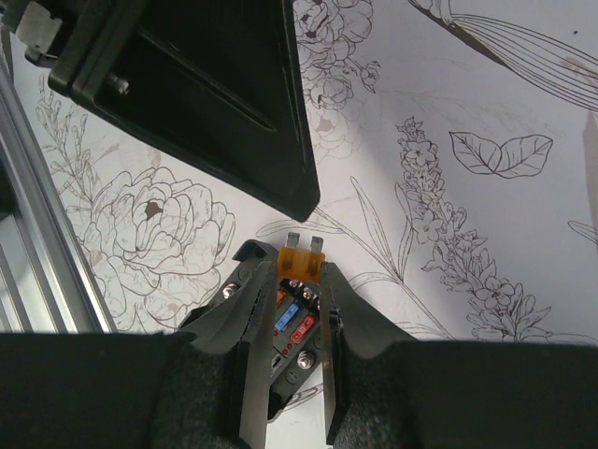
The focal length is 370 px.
**Question:** how far the spot at (34, 138) from the spot at (350, 79)
I need it in inches.
**Answer:** About 11.4 in apart.

**Question:** how far the spot at (212, 230) from the spot at (275, 23)
I need it in inches.
**Answer:** About 7.8 in apart.

**Question:** how far the spot at (303, 294) from the spot at (505, 368)
I need it in inches.
**Answer:** About 8.4 in apart.

**Question:** Would the spot at (505, 368) be more than 3 in from the camera in this shot? True or false?
**Answer:** false

**Question:** Checking: how far is the spot at (34, 138) from my camera right now (inches)?
**Answer:** 13.1 in.

**Question:** Work out how far the spot at (350, 79) is from the camera's viewpoint. I need it in inches.
**Answer:** Looks like 11.0 in.

